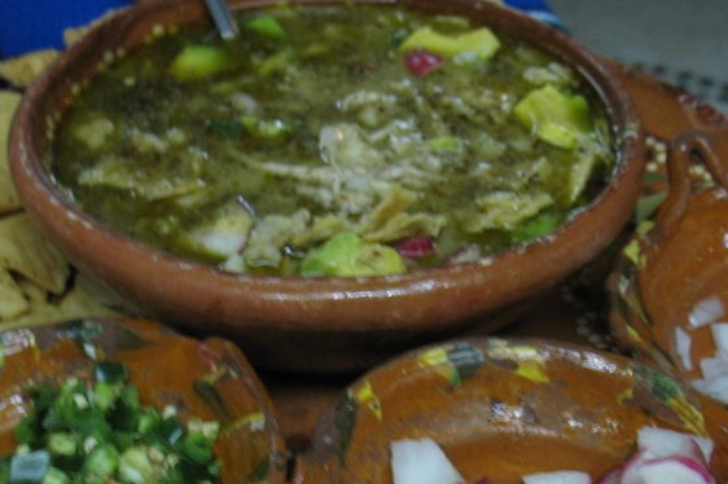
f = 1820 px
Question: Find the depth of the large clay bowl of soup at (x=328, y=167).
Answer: Roughly 58.4 cm from the viewpoint.

